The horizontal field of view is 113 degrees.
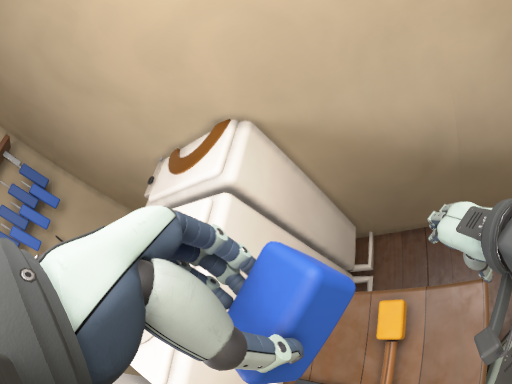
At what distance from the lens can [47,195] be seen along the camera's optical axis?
1.267 meters

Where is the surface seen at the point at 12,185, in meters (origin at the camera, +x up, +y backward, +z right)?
(0.040, -1.089, -1.482)

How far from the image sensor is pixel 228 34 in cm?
58.1

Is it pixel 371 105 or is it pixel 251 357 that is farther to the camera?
pixel 371 105

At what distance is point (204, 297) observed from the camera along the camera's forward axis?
78mm

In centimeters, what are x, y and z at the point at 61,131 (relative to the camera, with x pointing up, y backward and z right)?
(32.2, -108.6, -103.4)

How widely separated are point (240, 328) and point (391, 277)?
4.576ft

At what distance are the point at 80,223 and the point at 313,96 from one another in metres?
1.698

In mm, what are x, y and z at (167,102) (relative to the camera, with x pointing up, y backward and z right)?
(311, -831, -308)

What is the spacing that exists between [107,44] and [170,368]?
926mm

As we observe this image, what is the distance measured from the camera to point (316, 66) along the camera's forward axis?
2.034 feet

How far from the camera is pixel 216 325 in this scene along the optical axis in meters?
0.076

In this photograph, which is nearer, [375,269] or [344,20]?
[344,20]

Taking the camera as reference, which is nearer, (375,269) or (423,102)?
(423,102)

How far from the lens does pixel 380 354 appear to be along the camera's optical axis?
1.538ft

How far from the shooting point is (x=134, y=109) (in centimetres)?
88.4

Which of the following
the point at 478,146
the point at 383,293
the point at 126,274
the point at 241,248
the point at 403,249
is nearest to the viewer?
the point at 126,274

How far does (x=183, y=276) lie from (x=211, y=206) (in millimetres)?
634

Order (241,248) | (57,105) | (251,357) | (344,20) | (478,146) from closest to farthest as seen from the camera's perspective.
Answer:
(251,357) → (241,248) → (344,20) → (478,146) → (57,105)

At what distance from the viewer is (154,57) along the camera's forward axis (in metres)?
0.669

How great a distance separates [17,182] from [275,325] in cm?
193.7

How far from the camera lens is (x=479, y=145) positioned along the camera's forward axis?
67.1 centimetres

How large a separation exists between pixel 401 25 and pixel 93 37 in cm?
87.0
